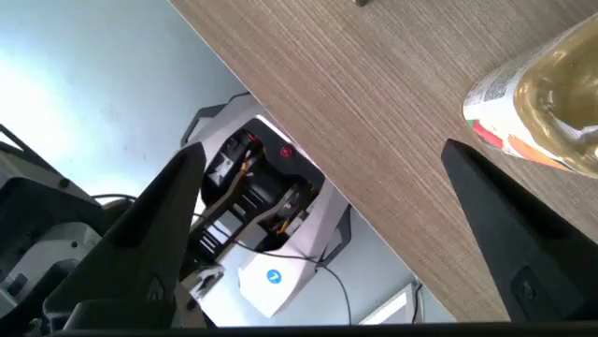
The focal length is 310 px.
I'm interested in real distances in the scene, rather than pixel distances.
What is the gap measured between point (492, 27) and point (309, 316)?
4.114 ft

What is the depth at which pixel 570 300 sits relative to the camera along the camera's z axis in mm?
64

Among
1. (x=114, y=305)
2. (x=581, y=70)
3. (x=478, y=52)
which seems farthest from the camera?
(x=478, y=52)

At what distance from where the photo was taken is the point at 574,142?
12.0 centimetres

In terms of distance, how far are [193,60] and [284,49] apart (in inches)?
36.54

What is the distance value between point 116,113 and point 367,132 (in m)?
1.210

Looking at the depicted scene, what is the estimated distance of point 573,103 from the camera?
11.4cm

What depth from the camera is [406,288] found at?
1.114m

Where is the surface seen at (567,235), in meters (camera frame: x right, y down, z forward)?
(0.066, 0.017, 0.074)

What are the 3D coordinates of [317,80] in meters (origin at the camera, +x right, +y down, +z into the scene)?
(0.019, -0.083, 0.290)

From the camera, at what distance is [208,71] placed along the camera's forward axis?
3.600 ft

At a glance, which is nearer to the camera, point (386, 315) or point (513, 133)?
point (513, 133)

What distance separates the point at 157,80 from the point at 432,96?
1.115 metres

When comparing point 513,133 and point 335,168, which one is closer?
point 513,133

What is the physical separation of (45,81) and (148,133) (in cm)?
52.8

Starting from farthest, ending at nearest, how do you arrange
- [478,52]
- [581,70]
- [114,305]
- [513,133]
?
[478,52], [513,133], [581,70], [114,305]

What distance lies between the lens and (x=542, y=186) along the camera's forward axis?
9.99 inches

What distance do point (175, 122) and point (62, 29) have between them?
0.615 meters

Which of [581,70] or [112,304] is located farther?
[581,70]

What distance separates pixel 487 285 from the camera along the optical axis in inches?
10.95

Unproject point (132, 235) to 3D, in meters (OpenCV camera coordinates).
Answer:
(-0.045, 0.018, 0.082)

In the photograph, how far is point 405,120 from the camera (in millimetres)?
274

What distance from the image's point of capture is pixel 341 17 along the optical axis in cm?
27.4
